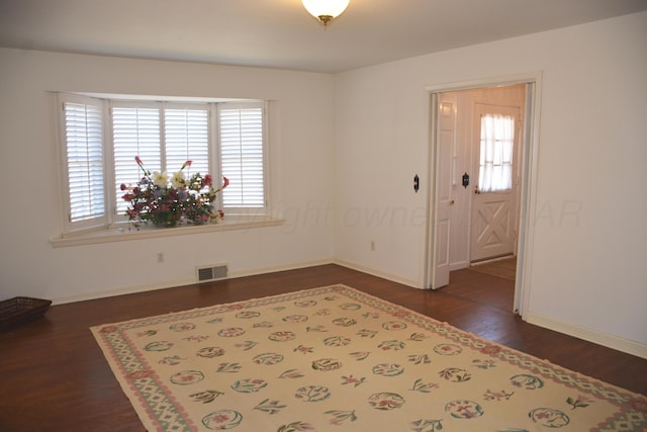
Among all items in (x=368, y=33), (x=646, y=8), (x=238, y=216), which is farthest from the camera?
(x=238, y=216)

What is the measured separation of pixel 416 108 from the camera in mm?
5387

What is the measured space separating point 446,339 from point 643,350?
4.66ft

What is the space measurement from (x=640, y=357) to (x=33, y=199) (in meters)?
5.46

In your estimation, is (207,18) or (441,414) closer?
(441,414)

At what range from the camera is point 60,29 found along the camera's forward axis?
12.9 feet

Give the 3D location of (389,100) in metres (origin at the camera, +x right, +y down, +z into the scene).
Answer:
(0.77, -1.35, 5.73)

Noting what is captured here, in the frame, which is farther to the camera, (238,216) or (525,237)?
(238,216)

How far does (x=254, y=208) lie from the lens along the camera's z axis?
6367 millimetres

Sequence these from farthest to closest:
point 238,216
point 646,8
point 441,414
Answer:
point 238,216
point 646,8
point 441,414

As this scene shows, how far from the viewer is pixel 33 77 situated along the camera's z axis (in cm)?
473

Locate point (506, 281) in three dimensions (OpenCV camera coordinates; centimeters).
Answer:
(217, 78, 581)

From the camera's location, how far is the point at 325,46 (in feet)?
15.5

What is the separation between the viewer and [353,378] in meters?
3.33

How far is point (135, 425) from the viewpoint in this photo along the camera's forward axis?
9.18ft

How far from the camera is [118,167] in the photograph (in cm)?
566

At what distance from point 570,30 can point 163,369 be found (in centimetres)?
407

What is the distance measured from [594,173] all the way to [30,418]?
4.25 m

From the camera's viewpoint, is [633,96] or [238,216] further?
[238,216]

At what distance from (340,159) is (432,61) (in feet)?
6.32

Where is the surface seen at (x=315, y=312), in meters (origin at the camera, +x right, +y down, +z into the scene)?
(-0.07, 0.92, 4.71)

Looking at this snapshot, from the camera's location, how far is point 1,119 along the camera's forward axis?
15.1ft

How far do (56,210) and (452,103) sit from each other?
171 inches
